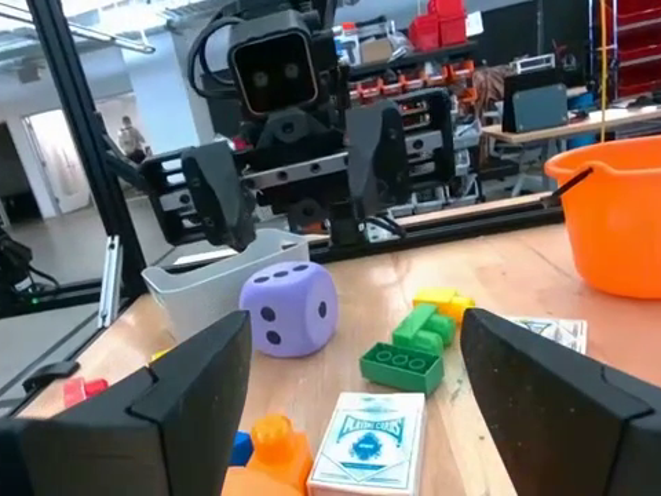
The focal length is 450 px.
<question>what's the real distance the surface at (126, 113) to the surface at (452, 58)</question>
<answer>13.7 feet</answer>
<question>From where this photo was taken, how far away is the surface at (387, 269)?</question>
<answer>2.1 feet</answer>
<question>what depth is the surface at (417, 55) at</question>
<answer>6.8 feet</answer>
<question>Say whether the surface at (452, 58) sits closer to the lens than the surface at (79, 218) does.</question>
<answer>yes</answer>
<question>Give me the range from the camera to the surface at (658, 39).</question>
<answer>12.4 feet</answer>
